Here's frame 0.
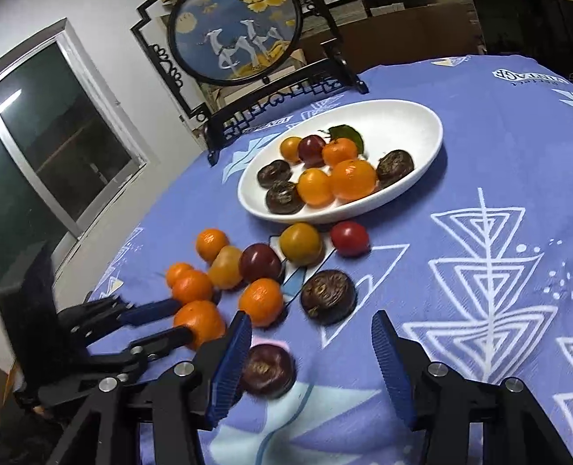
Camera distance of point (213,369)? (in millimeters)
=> 79 mm
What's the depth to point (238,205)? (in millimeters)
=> 392 mm
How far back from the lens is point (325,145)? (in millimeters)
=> 311 mm
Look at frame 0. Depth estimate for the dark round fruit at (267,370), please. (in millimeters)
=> 165 mm
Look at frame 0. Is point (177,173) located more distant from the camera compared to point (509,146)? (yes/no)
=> Yes
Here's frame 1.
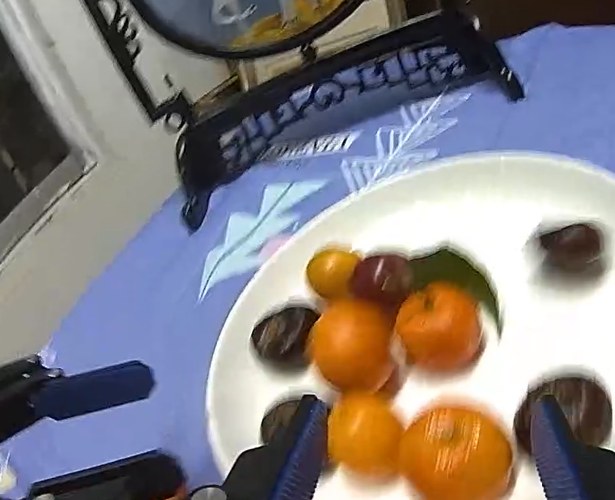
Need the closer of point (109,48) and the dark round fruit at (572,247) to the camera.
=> The dark round fruit at (572,247)
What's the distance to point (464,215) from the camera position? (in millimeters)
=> 309 mm
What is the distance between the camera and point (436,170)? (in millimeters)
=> 325 mm
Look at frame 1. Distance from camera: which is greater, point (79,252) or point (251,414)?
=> Point (79,252)
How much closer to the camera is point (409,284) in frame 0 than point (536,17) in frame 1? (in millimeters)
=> 832 mm
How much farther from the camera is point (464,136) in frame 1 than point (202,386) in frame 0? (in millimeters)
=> 357 mm
